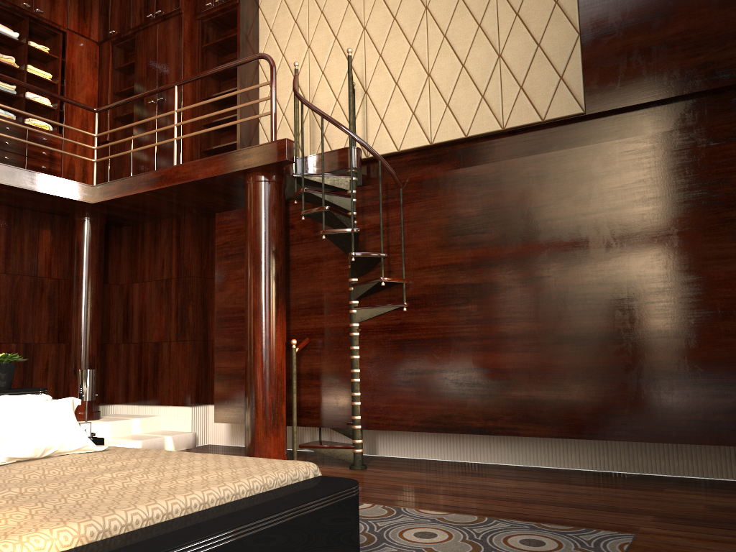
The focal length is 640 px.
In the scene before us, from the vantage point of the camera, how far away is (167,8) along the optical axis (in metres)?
6.26

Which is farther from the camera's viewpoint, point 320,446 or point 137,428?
point 137,428

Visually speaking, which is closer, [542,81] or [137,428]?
[542,81]

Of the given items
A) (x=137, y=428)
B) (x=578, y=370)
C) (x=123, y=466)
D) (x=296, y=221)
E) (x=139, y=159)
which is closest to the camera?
(x=123, y=466)

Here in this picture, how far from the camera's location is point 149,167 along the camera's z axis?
625 centimetres

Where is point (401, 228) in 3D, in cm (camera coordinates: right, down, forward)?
(24, -34, 456)

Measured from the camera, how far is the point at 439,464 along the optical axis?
467 centimetres

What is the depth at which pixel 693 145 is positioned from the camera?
3.63 meters

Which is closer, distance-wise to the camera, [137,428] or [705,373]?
[705,373]

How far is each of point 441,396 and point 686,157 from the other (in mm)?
2094

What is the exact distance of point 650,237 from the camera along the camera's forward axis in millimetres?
3706

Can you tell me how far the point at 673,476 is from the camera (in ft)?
13.3

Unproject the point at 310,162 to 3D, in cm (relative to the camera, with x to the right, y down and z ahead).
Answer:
(-45, -88, 497)

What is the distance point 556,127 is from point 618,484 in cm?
252

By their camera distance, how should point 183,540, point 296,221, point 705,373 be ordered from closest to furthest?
1. point 183,540
2. point 705,373
3. point 296,221

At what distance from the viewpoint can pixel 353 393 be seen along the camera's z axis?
4.61 metres

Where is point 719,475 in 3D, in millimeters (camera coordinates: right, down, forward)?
(2154, 1224, 3910)

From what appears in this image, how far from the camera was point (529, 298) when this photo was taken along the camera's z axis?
4042mm

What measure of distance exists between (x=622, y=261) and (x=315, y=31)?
143 inches

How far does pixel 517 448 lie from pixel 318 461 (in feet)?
4.97

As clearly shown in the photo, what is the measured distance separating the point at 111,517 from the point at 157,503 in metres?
0.17

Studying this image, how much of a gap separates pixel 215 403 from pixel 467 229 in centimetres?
260

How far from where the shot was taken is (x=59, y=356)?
597 cm
